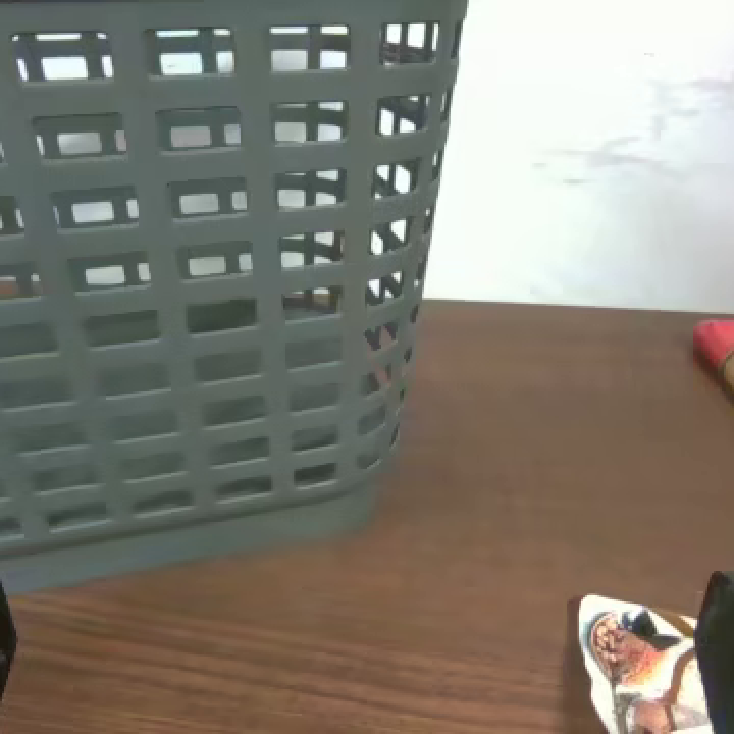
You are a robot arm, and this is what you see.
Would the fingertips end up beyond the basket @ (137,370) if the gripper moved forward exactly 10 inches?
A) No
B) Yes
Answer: B
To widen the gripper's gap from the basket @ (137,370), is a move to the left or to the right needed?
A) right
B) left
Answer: A
